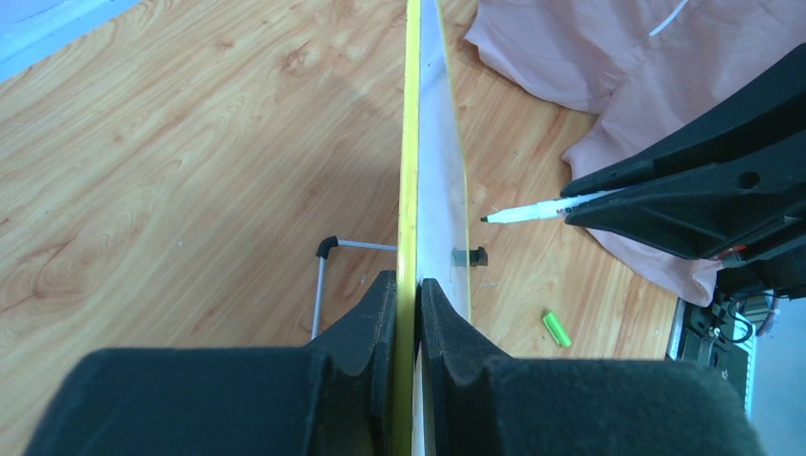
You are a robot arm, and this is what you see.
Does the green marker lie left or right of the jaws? Right
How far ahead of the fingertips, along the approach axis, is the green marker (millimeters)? 120 mm
